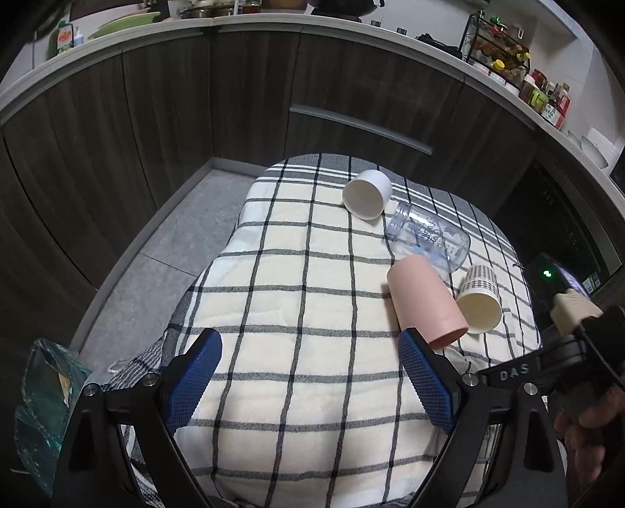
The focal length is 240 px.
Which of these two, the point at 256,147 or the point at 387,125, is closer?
the point at 387,125

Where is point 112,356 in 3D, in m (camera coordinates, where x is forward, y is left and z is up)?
(0.575, 0.683, -0.312)

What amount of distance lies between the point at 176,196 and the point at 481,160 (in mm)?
1331

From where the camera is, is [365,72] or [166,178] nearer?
[365,72]

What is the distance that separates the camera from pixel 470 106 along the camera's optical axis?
58.2 centimetres

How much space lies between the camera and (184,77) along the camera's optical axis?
607mm

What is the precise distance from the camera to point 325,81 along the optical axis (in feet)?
2.28

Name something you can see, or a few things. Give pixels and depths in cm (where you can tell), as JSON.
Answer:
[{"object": "green bag", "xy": [42, 394]}, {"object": "clear jar", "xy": [430, 238]}, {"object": "white cup", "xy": [367, 193], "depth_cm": 34.0}, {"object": "pink cup", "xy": [425, 301], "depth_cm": 22.9}]

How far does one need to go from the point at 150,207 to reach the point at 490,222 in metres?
1.14

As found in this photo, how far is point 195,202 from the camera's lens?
102.6 centimetres

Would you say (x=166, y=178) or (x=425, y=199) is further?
(x=166, y=178)

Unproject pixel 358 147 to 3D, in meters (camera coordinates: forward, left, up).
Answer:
(0.884, -0.199, 0.485)

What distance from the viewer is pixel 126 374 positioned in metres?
0.17

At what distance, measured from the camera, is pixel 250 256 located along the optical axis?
298 millimetres

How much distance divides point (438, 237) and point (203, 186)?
1.13 metres

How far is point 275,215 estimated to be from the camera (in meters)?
0.35

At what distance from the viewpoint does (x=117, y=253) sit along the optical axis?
0.67m

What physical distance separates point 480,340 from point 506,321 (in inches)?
3.27
